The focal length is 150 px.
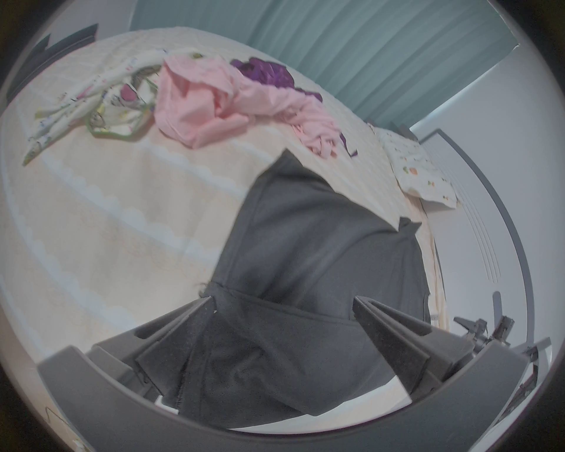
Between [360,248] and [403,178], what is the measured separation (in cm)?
59.1

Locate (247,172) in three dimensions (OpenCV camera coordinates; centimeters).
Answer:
(-4.2, -6.6, 17.8)

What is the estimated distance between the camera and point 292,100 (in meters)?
0.236

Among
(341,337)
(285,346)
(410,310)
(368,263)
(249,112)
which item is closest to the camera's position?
(285,346)

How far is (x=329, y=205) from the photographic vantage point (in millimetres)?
211

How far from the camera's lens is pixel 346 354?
14.2cm

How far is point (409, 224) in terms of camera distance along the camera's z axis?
0.382 meters

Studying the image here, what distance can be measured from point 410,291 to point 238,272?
1.292 ft

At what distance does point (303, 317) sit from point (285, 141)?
10.29 inches

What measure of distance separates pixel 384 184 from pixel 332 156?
0.269 m

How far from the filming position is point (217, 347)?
91 mm

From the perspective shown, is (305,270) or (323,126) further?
(323,126)

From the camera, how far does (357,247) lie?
0.726 feet

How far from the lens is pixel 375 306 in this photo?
7.3 centimetres

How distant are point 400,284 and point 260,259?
0.316 meters

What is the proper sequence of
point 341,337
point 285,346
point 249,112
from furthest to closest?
point 249,112, point 341,337, point 285,346

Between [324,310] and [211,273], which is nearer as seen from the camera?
[211,273]

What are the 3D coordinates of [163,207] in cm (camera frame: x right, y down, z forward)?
(-10.6, -1.7, 11.6)

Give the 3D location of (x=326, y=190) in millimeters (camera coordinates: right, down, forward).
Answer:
(66, -52, 218)

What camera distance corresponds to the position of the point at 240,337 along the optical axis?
10.3cm

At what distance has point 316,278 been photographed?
6.45 inches

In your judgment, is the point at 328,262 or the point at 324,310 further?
the point at 328,262

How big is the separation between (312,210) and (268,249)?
0.081m
